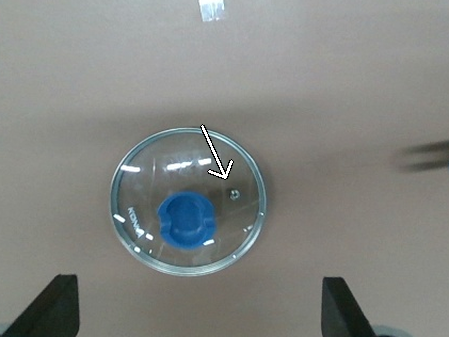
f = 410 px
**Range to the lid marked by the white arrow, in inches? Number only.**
17.7

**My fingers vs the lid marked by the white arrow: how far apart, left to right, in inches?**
0.3 right

